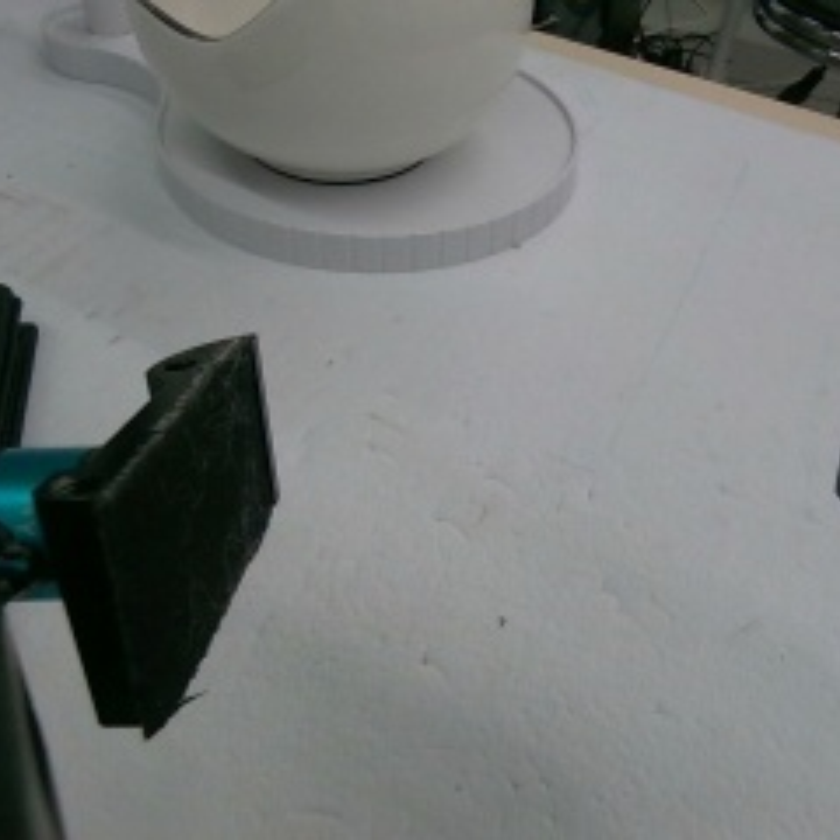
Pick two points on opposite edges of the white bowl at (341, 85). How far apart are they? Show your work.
Physical size: about 10.5 cm
Edge pixels: (169, 91), (498, 91)
Apparent size = 498 - 169 = 329 px
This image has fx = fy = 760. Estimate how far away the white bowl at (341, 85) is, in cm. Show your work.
Distance from the camera = focal length * physical size / apparent size = 760 * 10.5 / 329 = 24.3 cm
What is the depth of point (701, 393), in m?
0.233
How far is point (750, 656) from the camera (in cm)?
17.5
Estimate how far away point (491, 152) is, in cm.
29.9
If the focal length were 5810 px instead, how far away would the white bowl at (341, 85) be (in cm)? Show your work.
Distance from the camera = focal length * physical size / apparent size = 5810 * 10.5 / 329 = 185.4 cm
